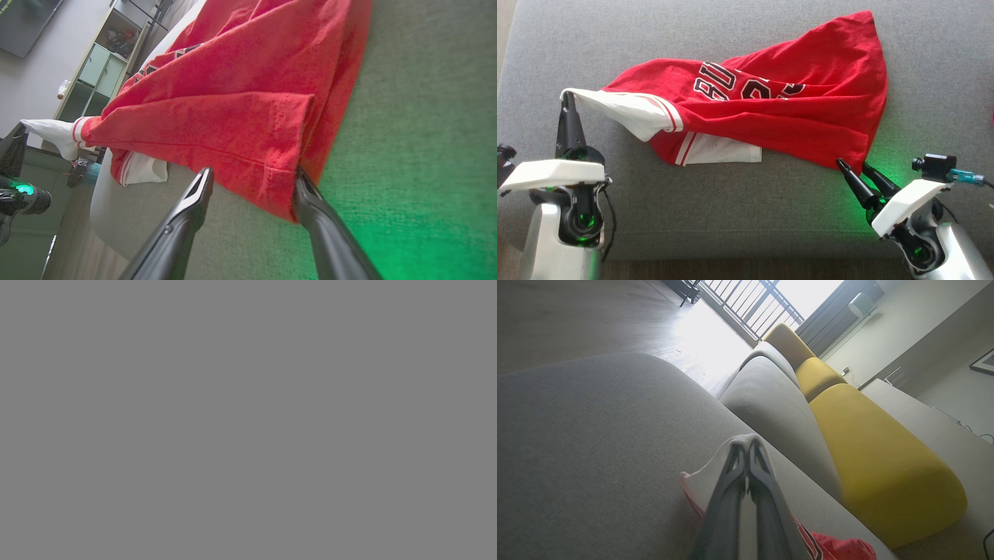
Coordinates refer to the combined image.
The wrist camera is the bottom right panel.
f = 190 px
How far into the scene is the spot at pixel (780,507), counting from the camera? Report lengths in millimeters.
Roughly 66 millimeters.
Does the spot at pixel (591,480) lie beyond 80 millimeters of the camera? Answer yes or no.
Yes.
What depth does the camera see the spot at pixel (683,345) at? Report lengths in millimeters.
Roughly 1441 millimeters.
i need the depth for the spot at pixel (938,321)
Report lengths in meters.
Roughly 1.506 meters.
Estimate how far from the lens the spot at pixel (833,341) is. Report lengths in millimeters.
Roughly 3284 millimeters.
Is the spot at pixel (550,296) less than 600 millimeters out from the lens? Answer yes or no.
No.
